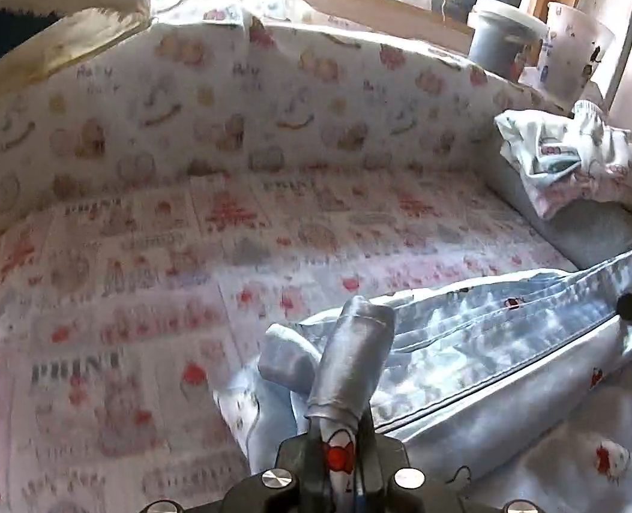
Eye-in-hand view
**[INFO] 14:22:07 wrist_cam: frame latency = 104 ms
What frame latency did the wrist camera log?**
The log gives a frame latency of 104 ms.

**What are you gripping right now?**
I'm gripping a fold of shiny, light blue printed fabric.

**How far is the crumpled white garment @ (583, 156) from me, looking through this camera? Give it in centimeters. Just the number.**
28.6

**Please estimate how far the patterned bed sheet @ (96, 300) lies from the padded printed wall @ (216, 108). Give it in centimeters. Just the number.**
18.9

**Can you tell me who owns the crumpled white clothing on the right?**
No, I can't tell who owns it from this photo.

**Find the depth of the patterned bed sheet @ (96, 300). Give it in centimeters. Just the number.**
18.7

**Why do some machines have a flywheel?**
A flywheel stores rotational energy and helps keep the machine's speed steady.

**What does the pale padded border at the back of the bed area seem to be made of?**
It seems to be made of soft printed fabric over some kind of padding.

